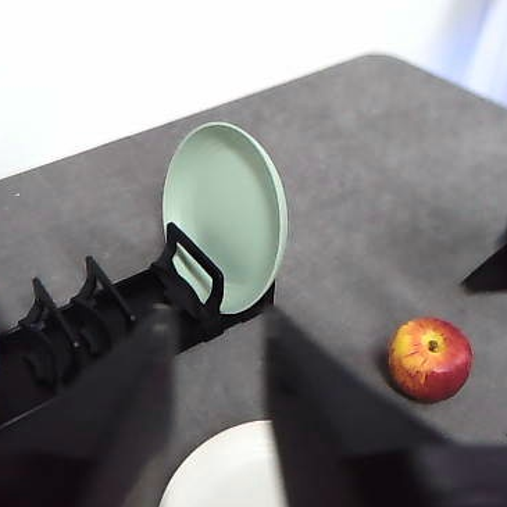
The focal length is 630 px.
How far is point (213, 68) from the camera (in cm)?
101.2
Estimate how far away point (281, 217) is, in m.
0.588
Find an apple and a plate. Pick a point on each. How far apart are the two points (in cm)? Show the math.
Apple: pixel (431, 359), depth: about 56.2 cm
Plate: pixel (229, 491), depth: about 52.1 cm
Gap across the image: about 20.5 cm
Depth gap = 56.2 - 52.1 = 4.1 cm
Distance = sqrt(gap across the image^2 + depth gap^2) = sqrt(20.5^2 + 4.1^2) = 20.9 cm
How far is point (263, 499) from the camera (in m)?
0.521
